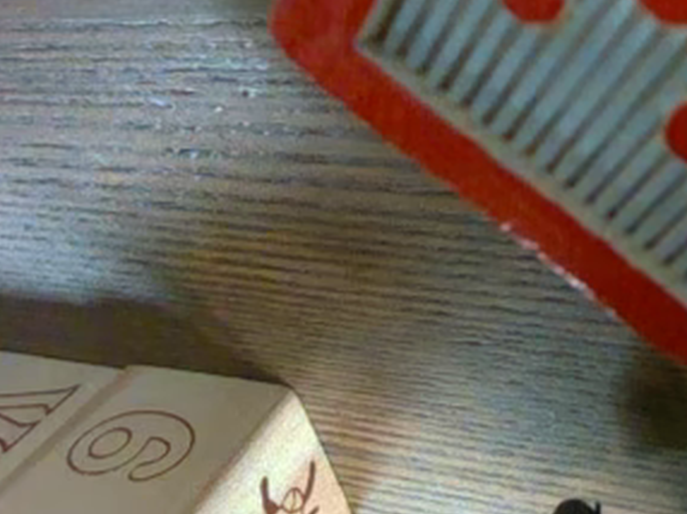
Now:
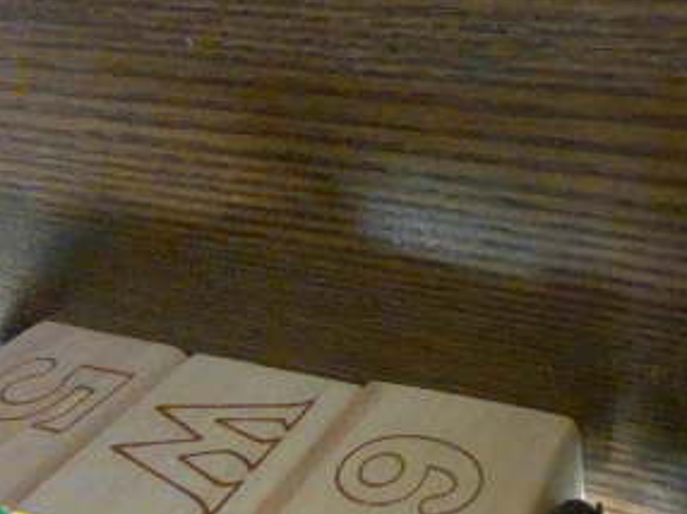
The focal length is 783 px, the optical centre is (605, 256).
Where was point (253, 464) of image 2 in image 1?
[8, 446]
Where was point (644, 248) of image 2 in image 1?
[277, 238]
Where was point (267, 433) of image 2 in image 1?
[29, 418]
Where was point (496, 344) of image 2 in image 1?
[203, 328]
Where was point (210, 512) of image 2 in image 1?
out of view
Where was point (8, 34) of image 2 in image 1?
out of view
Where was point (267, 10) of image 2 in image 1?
out of view
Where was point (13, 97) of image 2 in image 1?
out of view
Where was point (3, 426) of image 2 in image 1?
out of view
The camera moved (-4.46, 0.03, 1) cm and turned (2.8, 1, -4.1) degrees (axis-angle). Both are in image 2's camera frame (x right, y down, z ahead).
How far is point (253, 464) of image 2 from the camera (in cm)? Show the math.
Same point in image 1: (8, 446)
Lens distortion: too large to triangulate
Depth by eye ~ 9.5 cm
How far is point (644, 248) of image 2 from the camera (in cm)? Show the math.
Same point in image 1: (277, 238)
Lens distortion: small
With the camera's turn undone = (277, 238) rotated by (-2.8, -1, 4.1) degrees = (262, 252)
Shift in x = 262 - 644 = -382 px
Pixels from centre = 262 - 605 = -343 px
Depth = (focal length * move right - pixels from centre * move ahead) / shift = (783 * (-4.46) - (-343) * 1) / (-382) = (-3492.18 - (-343)) / (-382) = -3149.18 / (-382) = 8.2 cm
